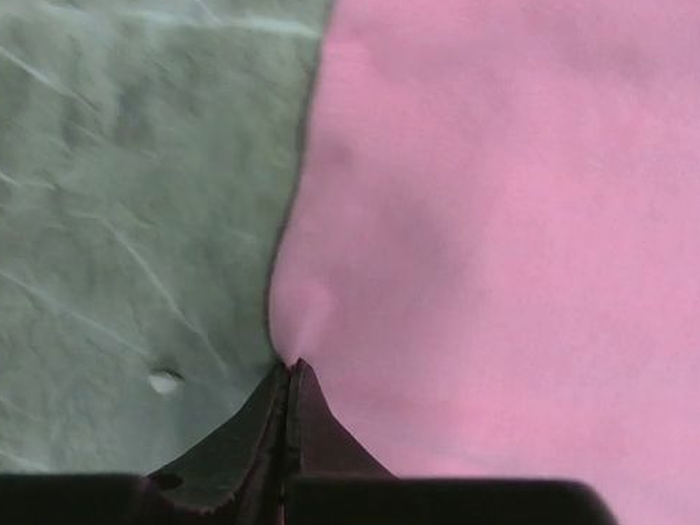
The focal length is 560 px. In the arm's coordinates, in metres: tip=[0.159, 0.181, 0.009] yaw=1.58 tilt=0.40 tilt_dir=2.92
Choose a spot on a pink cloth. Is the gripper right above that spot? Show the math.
Pink cloth: pixel (513, 288)
Going straight down, the gripper lands at: (290, 374)
Gap right in the image ~ 0.057 m
Gap up in the image ~ 0.023 m
Image right, in the arm's axes = (cos(yaw), sin(yaw)) = (cos(1.58), sin(1.58)) = (-0.009, 1.000)
Image up, in the arm's axes = (-sin(yaw), cos(yaw)) = (-1.000, -0.009)
Move = gap right * image right + gap up * image up = 0.057 * (-0.009, 1.000) + 0.023 * (-1.000, -0.009) = (-0.024, 0.057) m
New position = tip + move = (0.159, 0.181) + (-0.024, 0.057) = (0.135, 0.238) m
Distance to move = sqrt((-0.024)**2 + 0.057**2) = 0.062 m
Lined up (within 0.02 m)? 0.062 >= 0.02, so no
